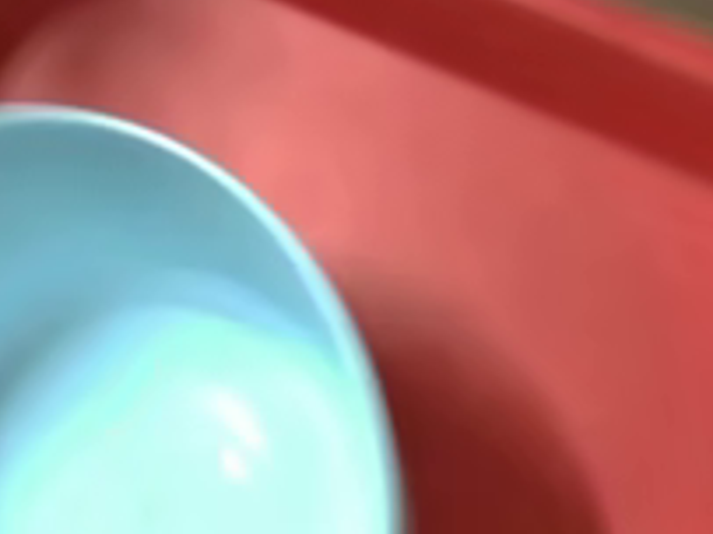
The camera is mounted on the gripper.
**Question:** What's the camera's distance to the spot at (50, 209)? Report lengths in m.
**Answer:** 0.168 meters

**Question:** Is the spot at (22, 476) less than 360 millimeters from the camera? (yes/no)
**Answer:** yes

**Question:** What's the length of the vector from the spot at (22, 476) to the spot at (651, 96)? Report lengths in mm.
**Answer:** 122 millimeters

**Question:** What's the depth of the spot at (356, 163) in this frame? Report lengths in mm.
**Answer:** 193 millimeters

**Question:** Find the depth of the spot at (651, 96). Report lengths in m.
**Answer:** 0.169 meters

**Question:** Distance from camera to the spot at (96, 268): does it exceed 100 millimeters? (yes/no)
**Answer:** yes

